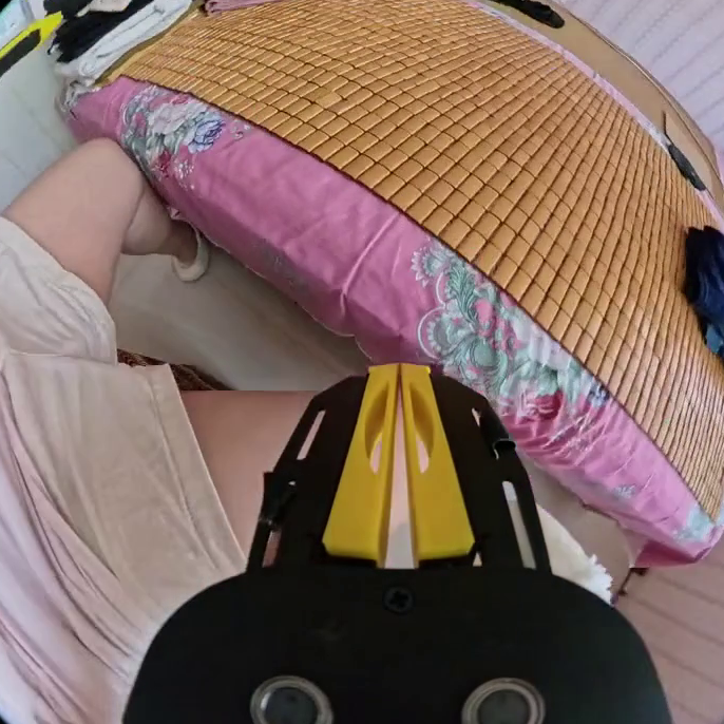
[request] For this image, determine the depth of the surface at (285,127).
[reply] Roughly 0.320 m from the viewpoint.
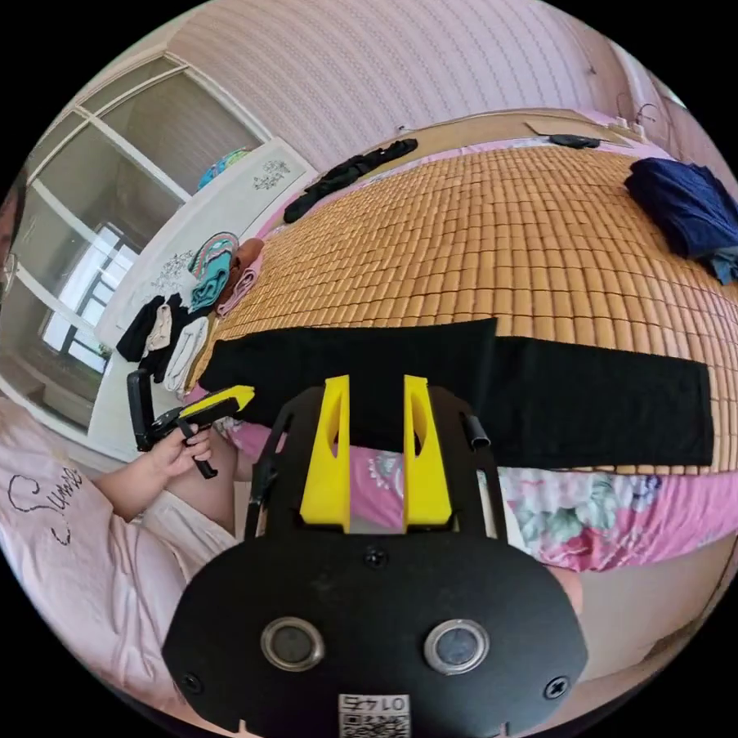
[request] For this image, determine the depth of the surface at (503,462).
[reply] Roughly 0.176 m from the viewpoint.
